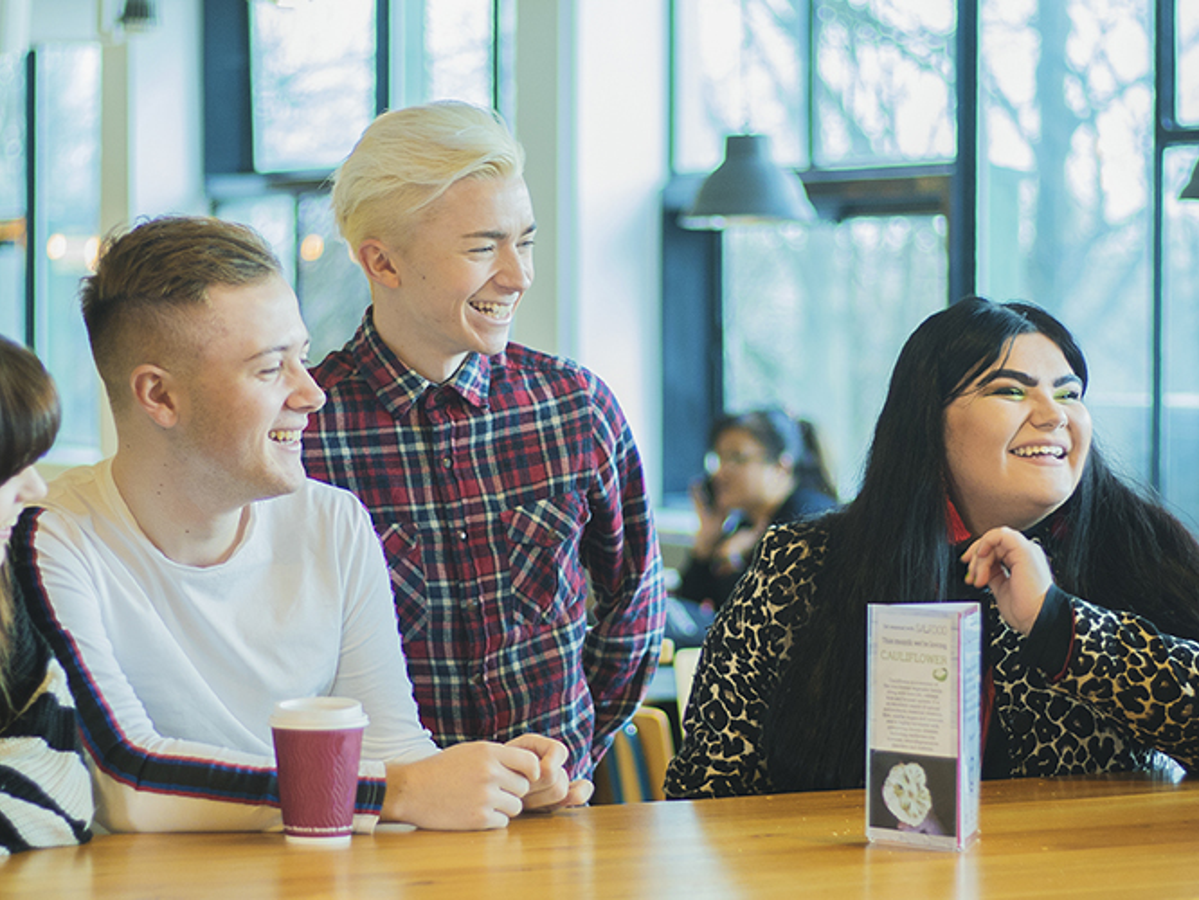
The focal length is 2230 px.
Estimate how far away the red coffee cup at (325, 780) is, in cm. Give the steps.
Edges: (318, 697), (318, 846)
True size: about 12.9 cm
Size in the image = 846 - 697 = 149 px
Distance = focal length * true size / size in the image = 2230 * 12.9 / 149 = 193.1 cm
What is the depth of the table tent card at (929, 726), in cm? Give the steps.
Edges: (924, 602), (924, 849)
True size: about 21.7 cm
Size in the image = 849 - 602 = 247 px
Distance = focal length * true size / size in the image = 2230 * 21.7 / 247 = 195.9 cm
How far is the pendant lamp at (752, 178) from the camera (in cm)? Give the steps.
Edges: (688, 210), (816, 210)
True size: about 36.5 cm
Size in the image = 816 - 688 = 128 px
Distance = focal length * true size / size in the image = 2230 * 36.5 / 128 = 635.9 cm
